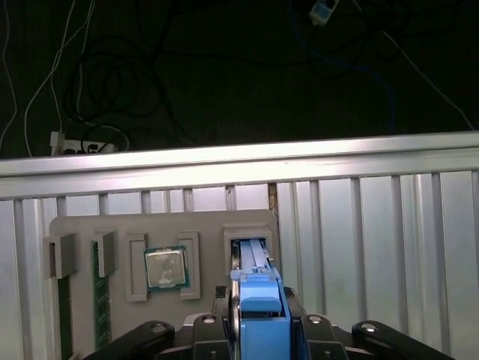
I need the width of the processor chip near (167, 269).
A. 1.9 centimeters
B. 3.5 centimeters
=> B
